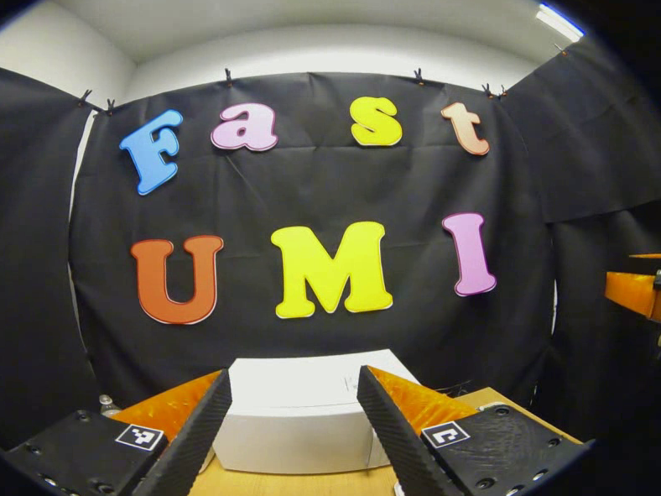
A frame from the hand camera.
Point column 228, row 336 lies at a distance from the white microwave at column 300, row 420 of about 41.7 cm.
Between point column 364, row 180 and point column 328, row 410, the distance is 69.9 cm.
The range from the camera to the white microwave at column 300, row 420 is 32.7 cm.
In this photo, of point column 189, row 288 and point column 309, row 441, the one closer to the camera is point column 309, row 441.
